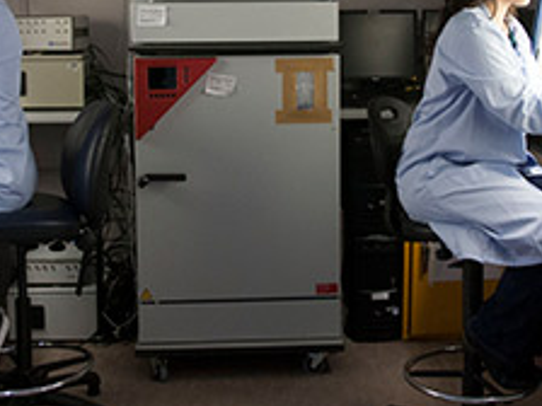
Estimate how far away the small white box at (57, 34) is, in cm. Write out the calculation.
Endpoints: (20, 33), (90, 33)
True size ≈ 25.3 cm
Size in the image = 90 - 20 = 70 px
Focal length ≈ 970 px
Depth = focal length × true size / size in the image = 970 × 25.3 / 70 = 350.6 cm
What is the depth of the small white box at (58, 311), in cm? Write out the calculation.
Endpoints: (8, 311), (97, 311)
True size ≈ 31.1 cm
Size in the image = 97 - 8 = 89 px
Depth = focal length × true size / size in the image = 970 × 31.1 / 89 = 339.0 cm
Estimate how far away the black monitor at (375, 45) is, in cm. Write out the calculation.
Endpoints: (341, 46), (420, 46)
True size ≈ 31.1 cm
Size in the image = 420 - 341 = 79 px
Depth = focal length × true size / size in the image = 970 × 31.1 / 79 = 381.9 cm
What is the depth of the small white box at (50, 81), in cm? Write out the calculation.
Endpoints: (21, 81), (86, 81)
True size ≈ 23.3 cm
Size in the image = 86 - 21 = 65 px
Depth = focal length × true size / size in the image = 970 × 23.3 / 65 = 347.7 cm
